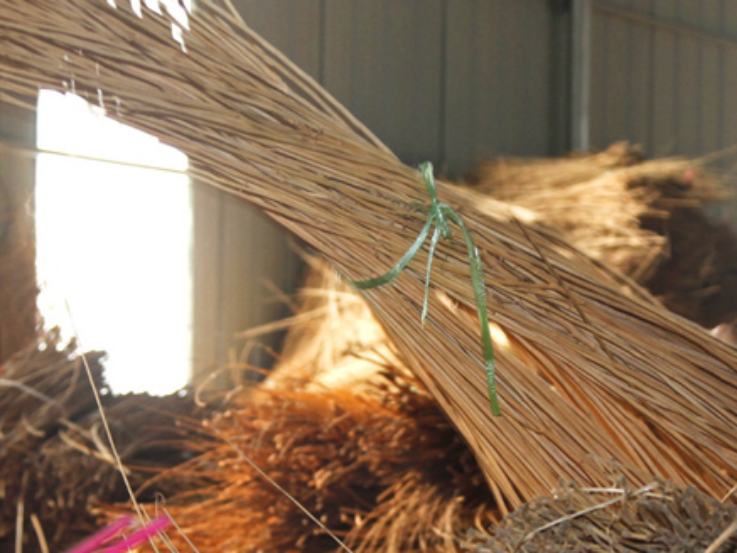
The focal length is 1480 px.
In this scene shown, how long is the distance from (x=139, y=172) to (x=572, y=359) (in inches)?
192

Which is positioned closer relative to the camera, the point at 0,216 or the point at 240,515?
the point at 240,515

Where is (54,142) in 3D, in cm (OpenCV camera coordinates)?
(-126, -53, 625)

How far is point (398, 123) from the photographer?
7.11 m

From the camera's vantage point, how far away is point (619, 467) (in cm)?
158

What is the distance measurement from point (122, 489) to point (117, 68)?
1.84 metres

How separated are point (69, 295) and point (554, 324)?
15.1 feet

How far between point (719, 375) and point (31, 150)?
4851mm

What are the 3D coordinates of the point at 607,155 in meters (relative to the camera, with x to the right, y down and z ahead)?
(0.87, -0.44, 5.40)

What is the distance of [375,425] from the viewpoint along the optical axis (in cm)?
268

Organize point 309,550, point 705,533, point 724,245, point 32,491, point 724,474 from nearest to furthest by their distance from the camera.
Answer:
point 705,533 < point 724,474 < point 309,550 < point 32,491 < point 724,245

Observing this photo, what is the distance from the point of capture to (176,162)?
627cm

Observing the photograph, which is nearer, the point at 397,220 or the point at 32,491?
the point at 397,220

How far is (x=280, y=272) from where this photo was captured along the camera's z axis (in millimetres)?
6836

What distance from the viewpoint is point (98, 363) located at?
3.77m

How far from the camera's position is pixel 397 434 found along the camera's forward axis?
264cm

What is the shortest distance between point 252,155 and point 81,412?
2070 mm

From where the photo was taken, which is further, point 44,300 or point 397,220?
point 44,300

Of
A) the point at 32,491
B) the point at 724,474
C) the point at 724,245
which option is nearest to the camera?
the point at 724,474

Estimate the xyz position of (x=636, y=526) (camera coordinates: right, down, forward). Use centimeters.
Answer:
(22, 20, 118)

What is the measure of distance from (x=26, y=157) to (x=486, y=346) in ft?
15.8

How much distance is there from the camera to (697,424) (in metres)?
1.67

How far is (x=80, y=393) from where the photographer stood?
3.73m
